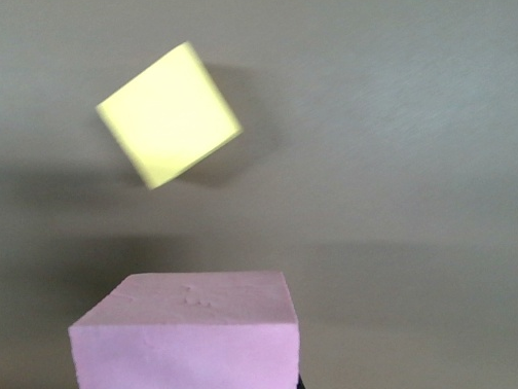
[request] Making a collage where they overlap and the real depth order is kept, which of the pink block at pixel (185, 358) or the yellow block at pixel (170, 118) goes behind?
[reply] The yellow block.
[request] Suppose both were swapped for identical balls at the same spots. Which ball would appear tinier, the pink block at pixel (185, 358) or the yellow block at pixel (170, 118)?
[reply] The yellow block.
